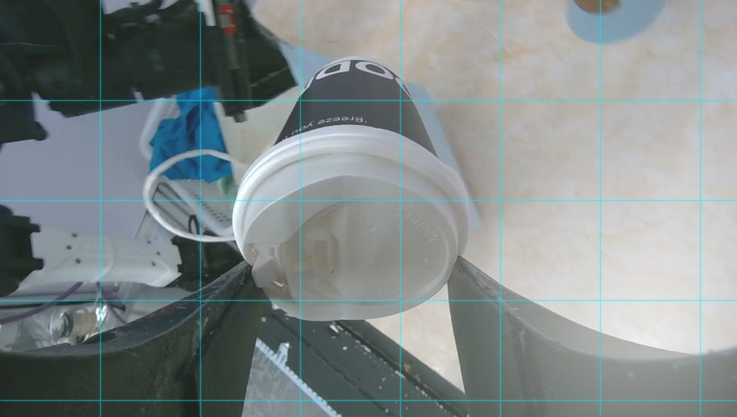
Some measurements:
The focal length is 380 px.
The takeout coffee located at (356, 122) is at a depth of 4.9 inches.
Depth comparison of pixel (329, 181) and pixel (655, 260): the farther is pixel (655, 260).
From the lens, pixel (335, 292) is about 5.3 inches away.
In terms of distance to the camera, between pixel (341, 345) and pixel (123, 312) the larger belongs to pixel (123, 312).
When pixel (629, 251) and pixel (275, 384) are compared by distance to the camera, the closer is pixel (629, 251).
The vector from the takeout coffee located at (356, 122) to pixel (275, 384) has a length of 25.1 inches.
